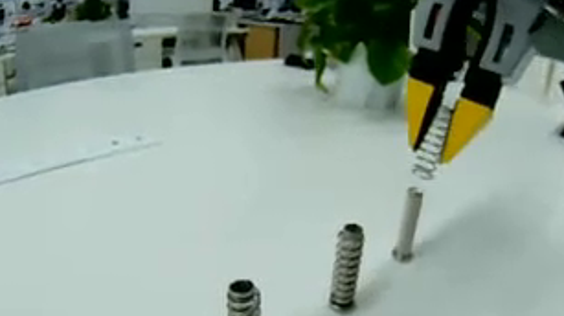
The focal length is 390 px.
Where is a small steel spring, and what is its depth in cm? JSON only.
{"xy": [428, 153], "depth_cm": 25.8}
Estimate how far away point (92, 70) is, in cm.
111.8
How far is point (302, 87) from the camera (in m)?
0.867
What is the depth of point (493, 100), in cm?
22.4
